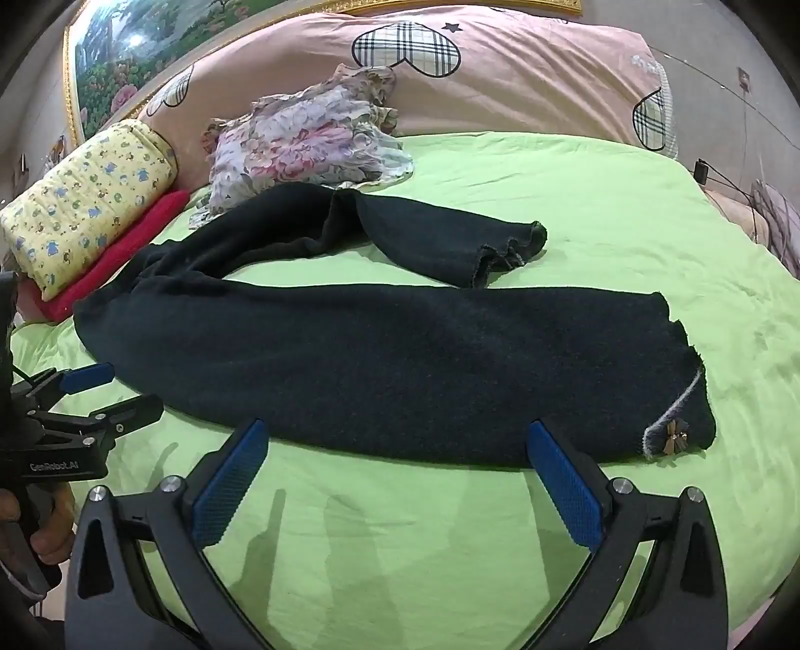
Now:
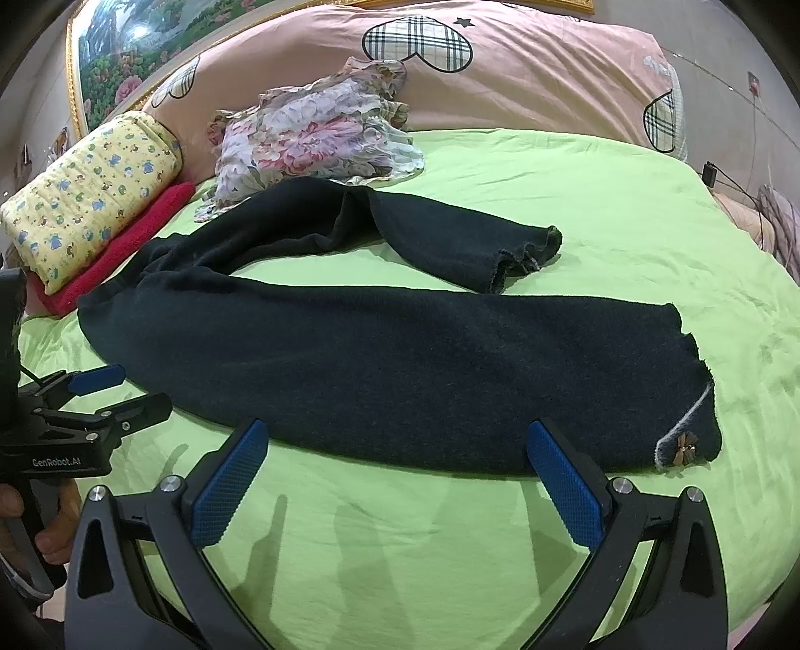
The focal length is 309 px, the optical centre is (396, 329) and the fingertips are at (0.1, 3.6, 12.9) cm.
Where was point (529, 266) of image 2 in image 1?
[513, 261]
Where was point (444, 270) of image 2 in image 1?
[428, 267]
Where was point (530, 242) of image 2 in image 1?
[513, 237]
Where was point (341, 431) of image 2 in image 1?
[318, 423]
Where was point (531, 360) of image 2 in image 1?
[511, 350]
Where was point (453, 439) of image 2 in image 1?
[429, 429]
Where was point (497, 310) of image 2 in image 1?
[477, 302]
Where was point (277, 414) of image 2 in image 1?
[261, 410]
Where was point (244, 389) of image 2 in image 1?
[230, 386]
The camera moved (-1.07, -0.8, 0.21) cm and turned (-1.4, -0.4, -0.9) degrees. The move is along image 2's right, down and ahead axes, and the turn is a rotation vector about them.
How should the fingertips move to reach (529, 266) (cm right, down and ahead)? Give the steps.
Match in image 1: (513, 261)
Lens distortion: too large to triangulate
Depth by eye ≈ 21.9 cm
Right of the camera ≈ 10.3 cm
Down from the camera ≈ -4.9 cm
From the fingertips = (right, down, depth) - fingertips = (10.3, -4.9, 21.9) - (0.1, 3.6, 12.9) = (10.2, -8.5, 9.0) cm
Between the fingers? no
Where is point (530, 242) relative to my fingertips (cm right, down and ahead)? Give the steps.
Match in image 1: (513, 237)
Lens distortion: too large to triangulate
Depth by eye ≈ 22.1 cm
Right of the camera ≈ 10.6 cm
Down from the camera ≈ -6.9 cm
From the fingertips = (right, down, depth) - fingertips = (10.6, -6.9, 22.1) - (0.1, 3.6, 12.9) = (10.5, -10.5, 9.2) cm
Between the fingers? no
